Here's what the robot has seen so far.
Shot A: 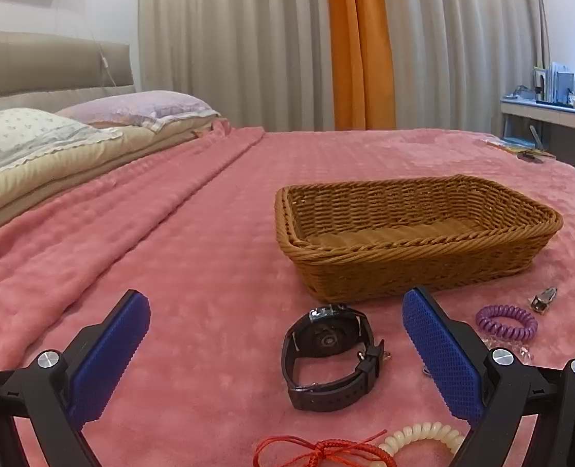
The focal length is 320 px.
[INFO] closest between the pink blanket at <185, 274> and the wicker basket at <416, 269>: The wicker basket.
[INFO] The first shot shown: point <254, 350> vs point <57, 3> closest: Point <254, 350>.
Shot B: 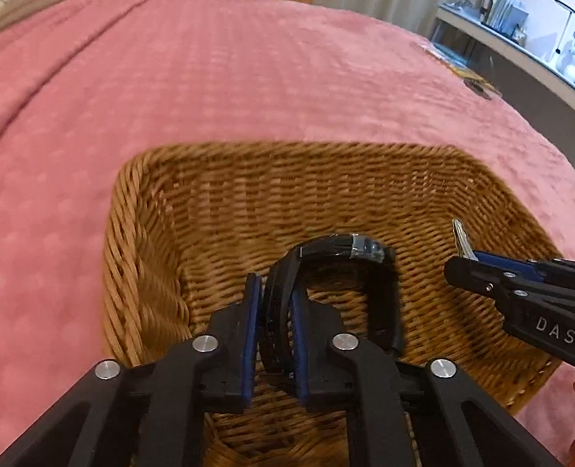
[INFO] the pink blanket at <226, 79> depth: 36.8 centimetres.
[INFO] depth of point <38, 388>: 11.3 centimetres.
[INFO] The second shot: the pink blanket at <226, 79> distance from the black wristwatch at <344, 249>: 34.0 centimetres.
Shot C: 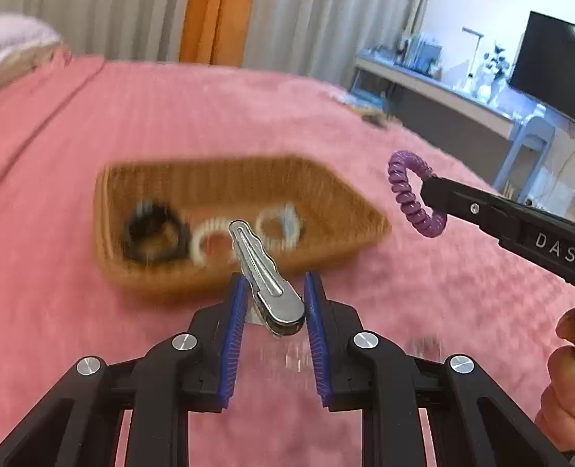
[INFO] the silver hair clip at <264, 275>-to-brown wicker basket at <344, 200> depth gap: 25.3 centimetres.
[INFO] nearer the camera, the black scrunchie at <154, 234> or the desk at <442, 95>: The black scrunchie.
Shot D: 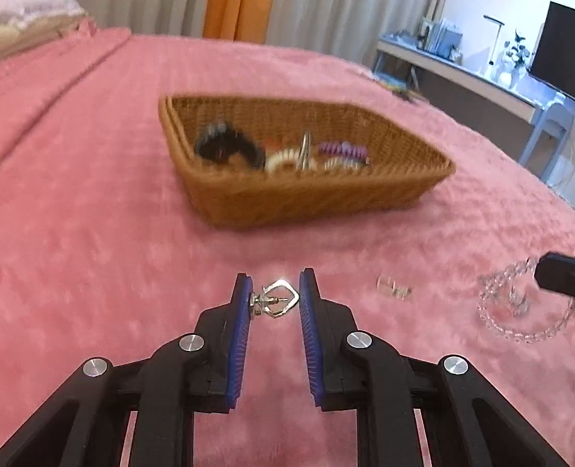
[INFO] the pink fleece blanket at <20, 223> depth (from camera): 18.3 centimetres.
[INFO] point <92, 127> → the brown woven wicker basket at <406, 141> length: 39.6 centimetres.
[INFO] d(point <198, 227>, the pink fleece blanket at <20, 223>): 15.1 centimetres.
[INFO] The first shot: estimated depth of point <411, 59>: 177.7 centimetres.
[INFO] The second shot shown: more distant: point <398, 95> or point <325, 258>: Point <398, 95>.
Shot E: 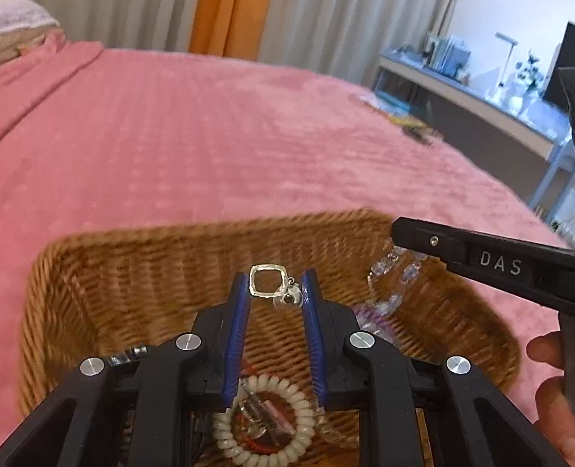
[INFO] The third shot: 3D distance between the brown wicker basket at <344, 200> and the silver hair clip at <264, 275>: 27.2 centimetres.
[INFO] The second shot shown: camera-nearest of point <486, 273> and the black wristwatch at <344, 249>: The black wristwatch at <344, 249>.
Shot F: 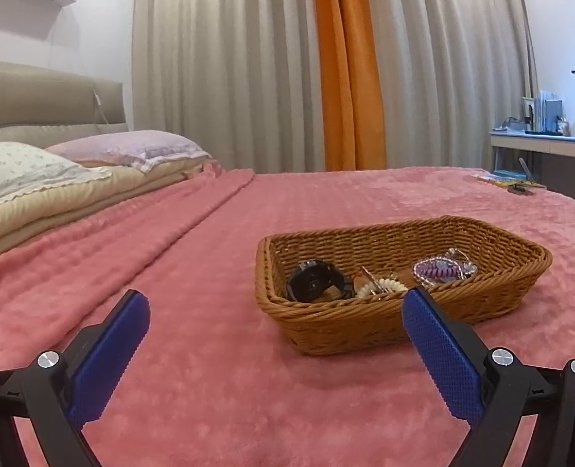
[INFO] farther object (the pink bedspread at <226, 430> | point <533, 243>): Point <533, 243>.
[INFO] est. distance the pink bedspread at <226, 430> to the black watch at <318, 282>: 17.2 centimetres.
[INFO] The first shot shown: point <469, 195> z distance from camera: 38.1 centimetres.
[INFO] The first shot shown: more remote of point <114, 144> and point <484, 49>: Point <484, 49>.
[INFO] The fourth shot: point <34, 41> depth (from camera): 52.9 centimetres.
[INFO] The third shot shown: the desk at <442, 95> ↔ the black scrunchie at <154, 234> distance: 166.1 centimetres.
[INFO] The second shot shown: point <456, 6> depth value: 142.4 centimetres.
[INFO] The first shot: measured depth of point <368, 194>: 38.4 centimetres.
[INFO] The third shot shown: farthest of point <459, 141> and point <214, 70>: Point <459, 141>.
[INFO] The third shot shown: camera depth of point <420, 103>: 206.5 centimetres.
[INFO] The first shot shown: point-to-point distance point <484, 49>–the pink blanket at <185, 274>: 242.1 centimetres.
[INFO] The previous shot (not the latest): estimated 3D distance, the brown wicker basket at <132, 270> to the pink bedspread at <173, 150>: 25.8 centimetres.
